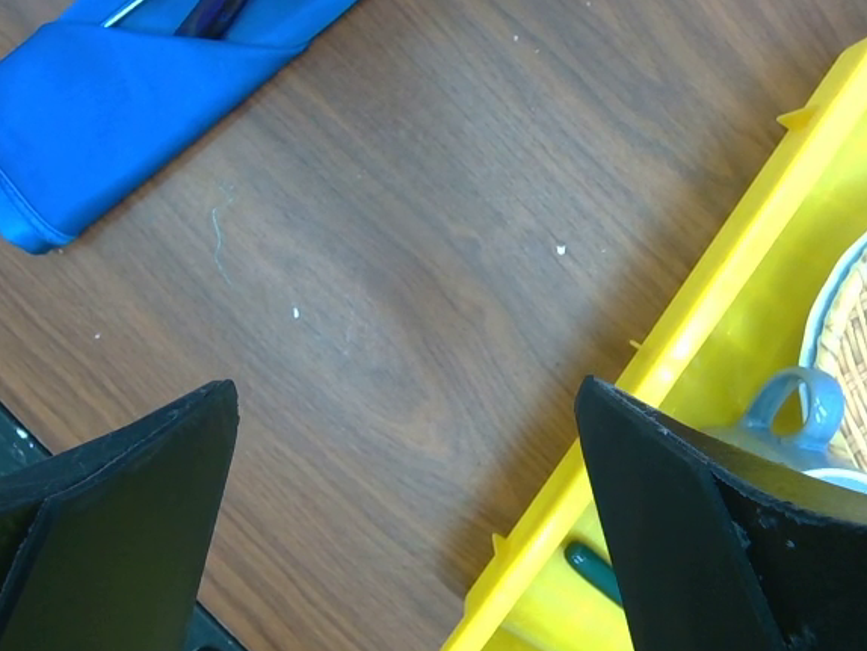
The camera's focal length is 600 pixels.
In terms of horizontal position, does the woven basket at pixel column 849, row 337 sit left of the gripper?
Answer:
no
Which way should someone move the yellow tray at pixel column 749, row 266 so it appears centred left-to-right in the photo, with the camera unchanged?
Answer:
left
